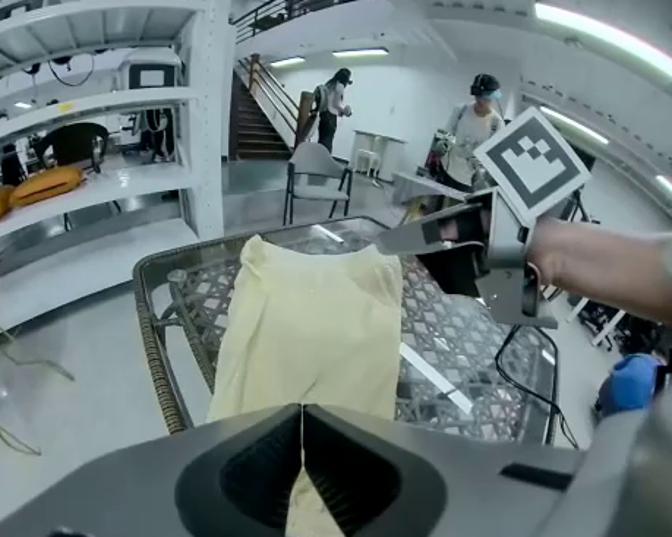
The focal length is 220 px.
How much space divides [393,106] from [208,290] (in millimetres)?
4714

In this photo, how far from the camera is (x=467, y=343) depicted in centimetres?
34.1

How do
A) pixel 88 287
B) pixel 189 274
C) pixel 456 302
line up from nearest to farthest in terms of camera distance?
pixel 189 274 → pixel 456 302 → pixel 88 287

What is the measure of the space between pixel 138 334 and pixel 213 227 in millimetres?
998

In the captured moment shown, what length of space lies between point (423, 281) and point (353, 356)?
0.299m

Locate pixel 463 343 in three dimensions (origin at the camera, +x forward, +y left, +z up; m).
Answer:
(0.339, -0.214, -0.117)

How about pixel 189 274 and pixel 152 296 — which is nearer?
pixel 152 296

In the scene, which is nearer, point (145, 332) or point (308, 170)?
point (145, 332)

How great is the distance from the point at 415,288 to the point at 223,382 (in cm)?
38.2

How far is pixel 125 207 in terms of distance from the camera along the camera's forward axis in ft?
3.982

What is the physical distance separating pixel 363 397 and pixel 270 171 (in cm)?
345.5

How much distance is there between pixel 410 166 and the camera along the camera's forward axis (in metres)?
3.900

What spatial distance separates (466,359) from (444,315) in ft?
0.313

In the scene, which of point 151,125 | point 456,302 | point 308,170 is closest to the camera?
point 456,302

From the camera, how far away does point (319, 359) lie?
217mm

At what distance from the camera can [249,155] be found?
3.526 metres

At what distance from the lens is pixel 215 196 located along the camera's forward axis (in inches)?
57.46

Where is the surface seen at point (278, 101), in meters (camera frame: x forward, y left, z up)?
(4.085, 1.053, 3.563)

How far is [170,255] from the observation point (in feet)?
1.078

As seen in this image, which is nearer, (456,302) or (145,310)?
(145,310)

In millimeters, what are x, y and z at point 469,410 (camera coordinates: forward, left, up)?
(236, -179, -173)

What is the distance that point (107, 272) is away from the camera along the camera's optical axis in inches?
32.92

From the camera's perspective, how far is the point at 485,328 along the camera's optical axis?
1.259 feet
